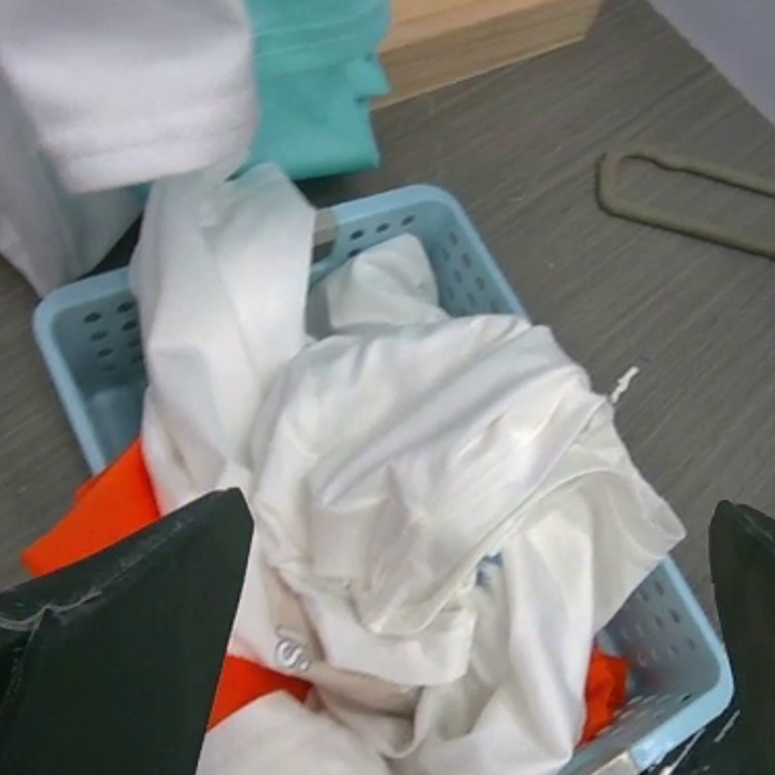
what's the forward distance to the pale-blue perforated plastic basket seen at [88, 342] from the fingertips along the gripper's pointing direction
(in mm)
183 mm
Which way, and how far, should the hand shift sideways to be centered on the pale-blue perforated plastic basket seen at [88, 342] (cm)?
18.4 cm to the left
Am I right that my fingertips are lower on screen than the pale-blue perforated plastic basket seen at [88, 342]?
yes
